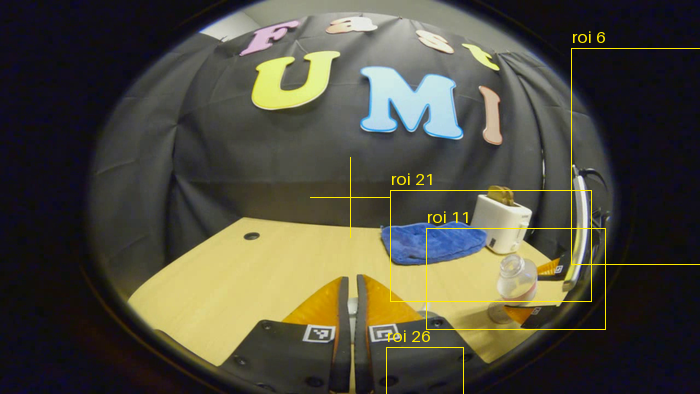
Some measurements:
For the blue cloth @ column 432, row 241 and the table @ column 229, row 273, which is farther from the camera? blue cloth
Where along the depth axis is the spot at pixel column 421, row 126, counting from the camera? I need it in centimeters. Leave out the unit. 52.5
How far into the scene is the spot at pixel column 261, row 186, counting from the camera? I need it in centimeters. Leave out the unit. 61.7
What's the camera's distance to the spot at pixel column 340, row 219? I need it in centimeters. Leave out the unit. 64.9
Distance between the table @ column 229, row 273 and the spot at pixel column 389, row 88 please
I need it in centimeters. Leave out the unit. 81.6
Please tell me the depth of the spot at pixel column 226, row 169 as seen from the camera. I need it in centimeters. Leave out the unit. 59.0
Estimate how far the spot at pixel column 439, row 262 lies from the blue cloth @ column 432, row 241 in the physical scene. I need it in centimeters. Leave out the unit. 9.4
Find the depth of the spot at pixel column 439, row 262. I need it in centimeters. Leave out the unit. 41.9
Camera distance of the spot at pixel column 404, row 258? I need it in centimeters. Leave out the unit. 42.4
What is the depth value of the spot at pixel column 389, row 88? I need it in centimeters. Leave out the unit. 48.8
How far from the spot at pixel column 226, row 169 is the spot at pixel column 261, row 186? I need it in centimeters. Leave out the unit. 19.1
